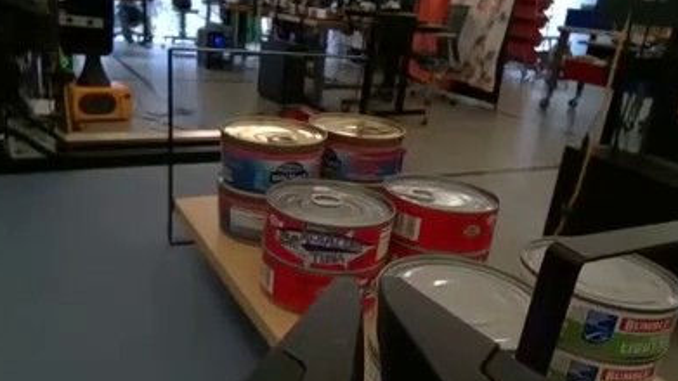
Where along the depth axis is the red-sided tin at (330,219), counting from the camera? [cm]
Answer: 34 centimeters
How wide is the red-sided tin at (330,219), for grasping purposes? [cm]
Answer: 8 centimeters
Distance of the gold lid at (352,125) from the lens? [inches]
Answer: 20 inches
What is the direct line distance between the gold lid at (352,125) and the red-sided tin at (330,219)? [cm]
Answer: 18 centimeters
